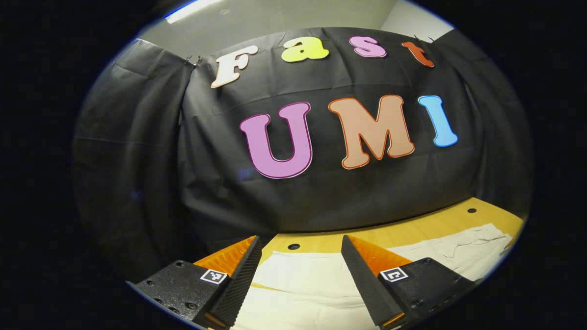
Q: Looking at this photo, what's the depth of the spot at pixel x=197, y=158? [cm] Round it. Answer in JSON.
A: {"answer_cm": 70}
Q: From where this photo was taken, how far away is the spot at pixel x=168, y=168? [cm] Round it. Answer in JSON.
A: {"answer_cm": 64}
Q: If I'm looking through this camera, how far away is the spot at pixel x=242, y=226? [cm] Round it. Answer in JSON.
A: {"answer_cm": 72}
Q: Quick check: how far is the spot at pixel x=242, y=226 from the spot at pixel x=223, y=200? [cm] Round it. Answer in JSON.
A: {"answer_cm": 18}
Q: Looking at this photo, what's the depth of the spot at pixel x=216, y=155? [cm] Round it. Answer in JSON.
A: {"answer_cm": 69}
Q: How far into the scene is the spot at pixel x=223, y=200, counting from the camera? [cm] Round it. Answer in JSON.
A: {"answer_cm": 71}
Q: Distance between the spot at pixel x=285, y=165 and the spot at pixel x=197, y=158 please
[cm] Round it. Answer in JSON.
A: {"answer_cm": 47}
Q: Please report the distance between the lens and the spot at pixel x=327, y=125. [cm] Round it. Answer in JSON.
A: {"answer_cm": 60}
